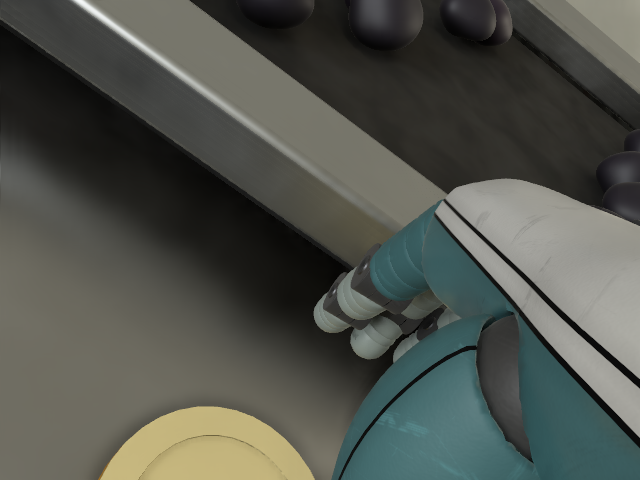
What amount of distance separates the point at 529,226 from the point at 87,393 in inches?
6.95

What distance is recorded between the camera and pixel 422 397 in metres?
0.09

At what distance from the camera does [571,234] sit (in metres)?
0.09

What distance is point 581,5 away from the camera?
2.02 metres

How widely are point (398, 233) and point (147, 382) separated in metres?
0.12

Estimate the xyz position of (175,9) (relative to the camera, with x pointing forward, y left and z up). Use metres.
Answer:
(0.260, 0.061, 0.098)

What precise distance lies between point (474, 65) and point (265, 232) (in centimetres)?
28.7

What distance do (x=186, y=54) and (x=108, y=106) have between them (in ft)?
0.26

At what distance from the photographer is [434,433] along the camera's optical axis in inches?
3.41

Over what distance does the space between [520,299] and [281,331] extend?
0.20m

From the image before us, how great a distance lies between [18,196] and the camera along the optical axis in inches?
9.82

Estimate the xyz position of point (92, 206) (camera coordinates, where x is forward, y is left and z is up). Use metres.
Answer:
(0.266, 0.099, 0.015)

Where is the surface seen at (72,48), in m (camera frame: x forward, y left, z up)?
(0.246, 0.099, 0.077)

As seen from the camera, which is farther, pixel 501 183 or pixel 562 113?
pixel 562 113

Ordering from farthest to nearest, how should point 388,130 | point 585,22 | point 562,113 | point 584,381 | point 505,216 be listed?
1. point 585,22
2. point 562,113
3. point 388,130
4. point 505,216
5. point 584,381

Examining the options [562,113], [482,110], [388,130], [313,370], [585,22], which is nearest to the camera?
[313,370]

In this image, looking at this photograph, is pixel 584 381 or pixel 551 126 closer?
pixel 584 381

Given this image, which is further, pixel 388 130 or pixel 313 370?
pixel 388 130

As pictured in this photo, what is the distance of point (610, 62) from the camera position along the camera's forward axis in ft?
2.02

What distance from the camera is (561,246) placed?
0.291 ft

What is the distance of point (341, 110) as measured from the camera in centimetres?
35.4

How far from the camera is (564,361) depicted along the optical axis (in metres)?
0.07

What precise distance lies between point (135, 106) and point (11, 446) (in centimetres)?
13.7
